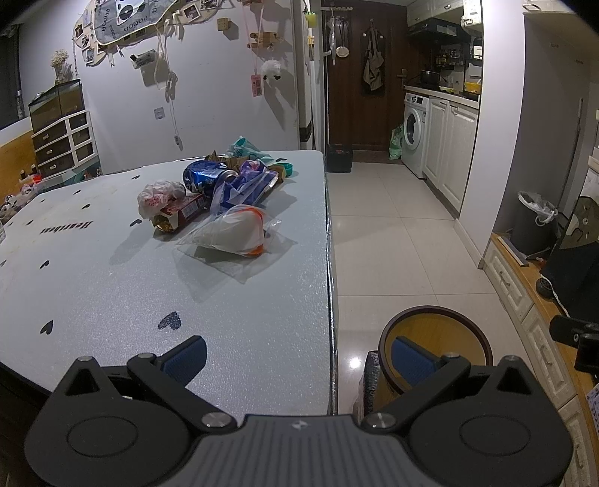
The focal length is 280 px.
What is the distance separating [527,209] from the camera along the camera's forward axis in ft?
3.346

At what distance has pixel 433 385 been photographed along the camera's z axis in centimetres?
7.4

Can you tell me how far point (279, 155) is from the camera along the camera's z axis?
2.227 ft

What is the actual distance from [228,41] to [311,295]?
4.006ft

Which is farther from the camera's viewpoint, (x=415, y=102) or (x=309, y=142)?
(x=415, y=102)

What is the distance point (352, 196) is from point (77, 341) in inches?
87.03

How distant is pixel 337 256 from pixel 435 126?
5.072ft

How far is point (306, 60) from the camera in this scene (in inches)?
39.60

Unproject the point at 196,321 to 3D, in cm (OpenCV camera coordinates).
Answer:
(-10.4, 4.9, 26.7)

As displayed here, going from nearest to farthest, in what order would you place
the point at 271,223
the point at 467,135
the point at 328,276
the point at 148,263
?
the point at 328,276 < the point at 148,263 < the point at 271,223 < the point at 467,135

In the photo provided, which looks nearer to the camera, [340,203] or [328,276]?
[328,276]

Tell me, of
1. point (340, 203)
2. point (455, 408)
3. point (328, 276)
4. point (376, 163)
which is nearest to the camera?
point (455, 408)

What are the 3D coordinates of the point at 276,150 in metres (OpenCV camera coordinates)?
(-0.107, -0.577, 1.220)

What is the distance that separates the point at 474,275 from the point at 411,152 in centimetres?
172.0

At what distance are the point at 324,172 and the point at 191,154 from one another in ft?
3.186

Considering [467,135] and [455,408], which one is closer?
[455,408]

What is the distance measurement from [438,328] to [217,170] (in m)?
0.591

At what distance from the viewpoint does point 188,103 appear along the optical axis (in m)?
1.064

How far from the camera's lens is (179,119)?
1114 mm

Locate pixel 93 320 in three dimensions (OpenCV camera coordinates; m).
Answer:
(-0.249, 0.057, 0.268)

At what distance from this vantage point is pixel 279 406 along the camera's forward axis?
0.646 feet

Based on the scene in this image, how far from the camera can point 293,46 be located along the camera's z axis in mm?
898

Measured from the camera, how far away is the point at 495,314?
1179 mm
